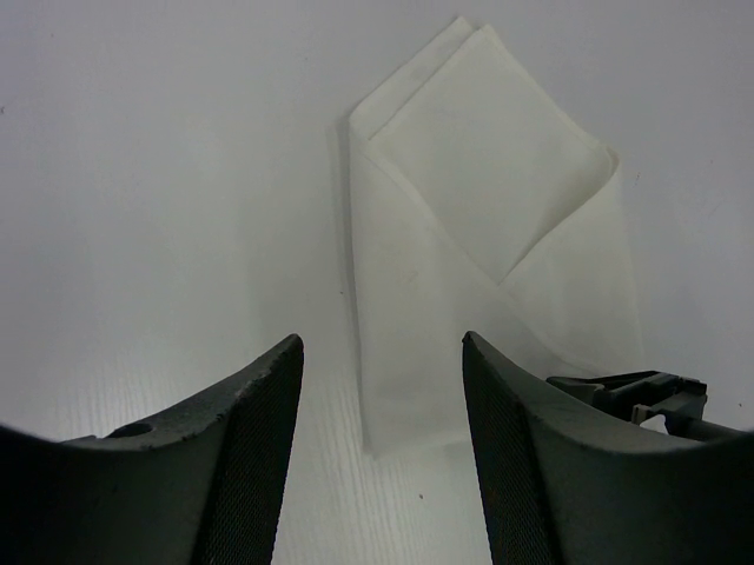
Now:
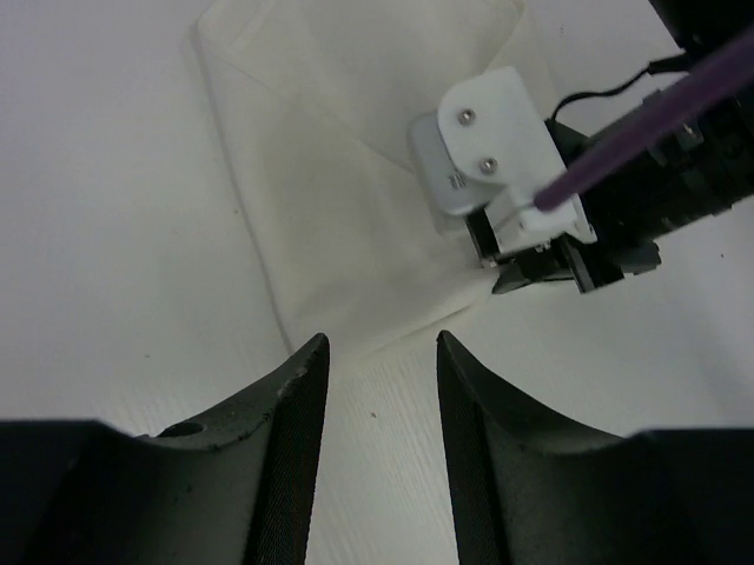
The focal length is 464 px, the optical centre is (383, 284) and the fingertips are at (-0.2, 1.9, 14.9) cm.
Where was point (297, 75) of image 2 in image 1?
[420, 181]
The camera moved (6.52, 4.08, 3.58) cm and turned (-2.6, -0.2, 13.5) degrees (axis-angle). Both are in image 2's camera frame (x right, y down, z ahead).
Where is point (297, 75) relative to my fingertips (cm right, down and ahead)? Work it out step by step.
In image 1: (420, 181)
Lens distortion: small
With the camera's turn undone = (420, 181) rotated by (2.6, 0.2, -13.5) degrees = (394, 153)
Disparity in x = 394 − 297 = 97 px
Pixels from centre = 394 − 383 = 11 px
Depth = (focal length × move right − pixels from centre × move ahead) / disparity = (464 × 6.52 − 11 × 3.58) / 97 = (3025.28 − 39.38) / 97 = 2985.9 / 97 = 30.8 cm
Right of the camera ≈ -5.8 cm
Down from the camera ≈ -14.0 cm
Offset = (right, down, depth) − fingertips = (-5.8, -14.0, 30.8) − (-0.2, 1.9, 14.9) = (-5.6, -15.9, 15.9) cm
Between the fingers? no
